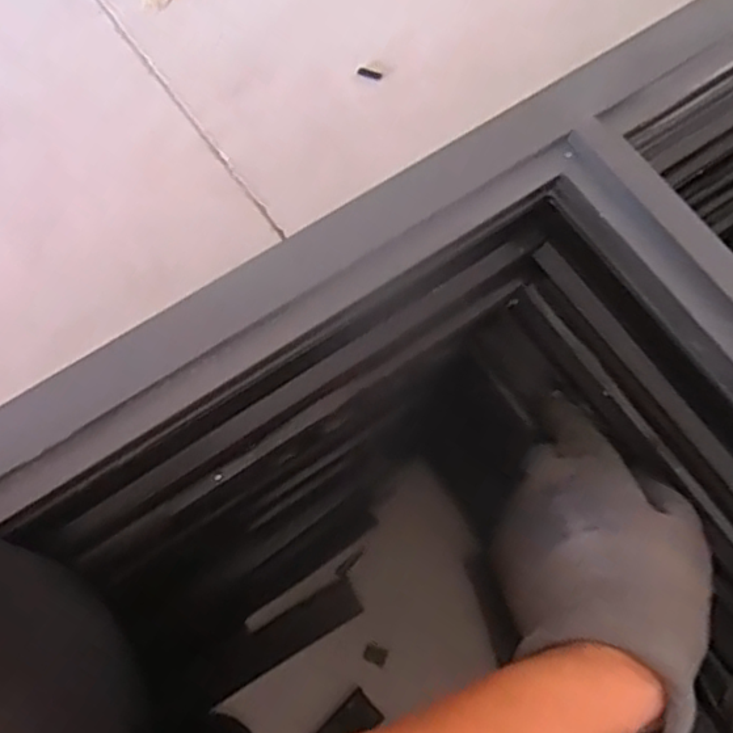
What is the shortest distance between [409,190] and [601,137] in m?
0.10

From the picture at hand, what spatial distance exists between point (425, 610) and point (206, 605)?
17.0 cm

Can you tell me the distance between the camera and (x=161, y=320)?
1.023ft

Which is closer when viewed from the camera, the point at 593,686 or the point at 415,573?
the point at 593,686

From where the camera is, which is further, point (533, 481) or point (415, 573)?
point (415, 573)

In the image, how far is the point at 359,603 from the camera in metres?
0.66

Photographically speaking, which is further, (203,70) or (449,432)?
(203,70)

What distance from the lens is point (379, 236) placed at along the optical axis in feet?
1.10

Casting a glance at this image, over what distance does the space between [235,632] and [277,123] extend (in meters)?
0.48

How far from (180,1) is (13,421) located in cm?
68.5

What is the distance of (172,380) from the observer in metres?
0.31

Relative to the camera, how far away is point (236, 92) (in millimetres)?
800

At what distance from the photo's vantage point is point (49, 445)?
0.970 feet

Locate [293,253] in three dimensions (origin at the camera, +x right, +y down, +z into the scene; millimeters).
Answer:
(-30, -46, 326)

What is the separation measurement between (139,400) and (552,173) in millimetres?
207

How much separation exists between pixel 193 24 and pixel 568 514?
0.68 m

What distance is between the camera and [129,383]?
30.5cm

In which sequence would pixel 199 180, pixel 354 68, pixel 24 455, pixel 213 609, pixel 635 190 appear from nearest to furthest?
pixel 24 455
pixel 635 190
pixel 213 609
pixel 199 180
pixel 354 68

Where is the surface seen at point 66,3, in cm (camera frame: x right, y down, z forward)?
(-31.2, -37.8, 79.5)

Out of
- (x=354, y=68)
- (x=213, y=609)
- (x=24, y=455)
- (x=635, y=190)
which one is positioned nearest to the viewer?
(x=24, y=455)

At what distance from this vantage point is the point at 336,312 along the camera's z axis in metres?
0.34

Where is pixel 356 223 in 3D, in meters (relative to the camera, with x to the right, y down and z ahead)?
(-0.005, -0.060, 0.333)

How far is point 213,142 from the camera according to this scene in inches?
30.59
